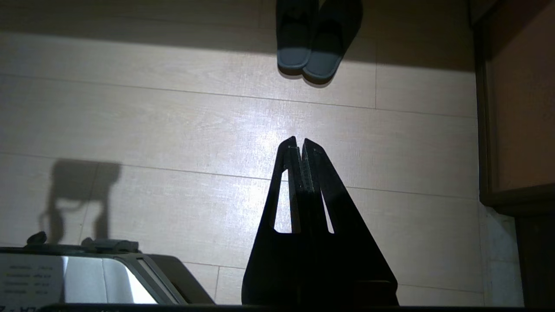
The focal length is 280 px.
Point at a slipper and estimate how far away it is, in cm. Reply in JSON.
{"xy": [340, 15], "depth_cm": 67.3}
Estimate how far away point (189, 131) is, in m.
0.66
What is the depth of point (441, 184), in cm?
63.2
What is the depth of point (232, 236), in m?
0.61
